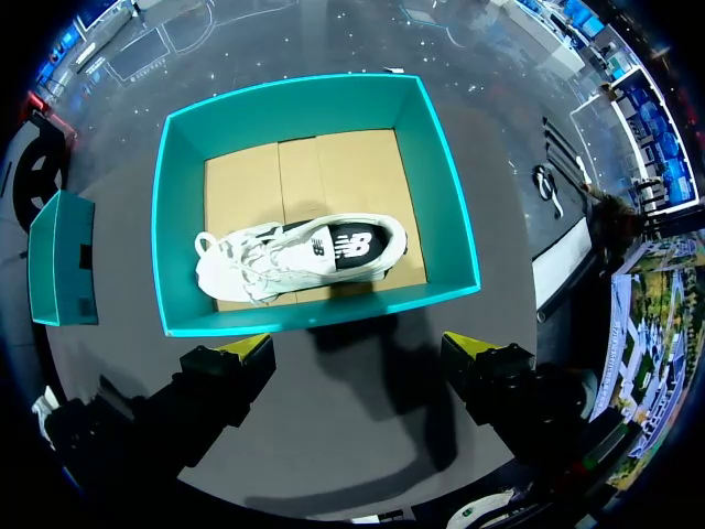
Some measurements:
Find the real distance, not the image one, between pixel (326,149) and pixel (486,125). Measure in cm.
Straight line: 38.8 centimetres.

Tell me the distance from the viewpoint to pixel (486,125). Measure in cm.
Maybe 43.5 centimetres.

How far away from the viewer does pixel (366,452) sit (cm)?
It's 32.9 centimetres away.

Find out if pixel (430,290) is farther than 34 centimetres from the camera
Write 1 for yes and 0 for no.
0

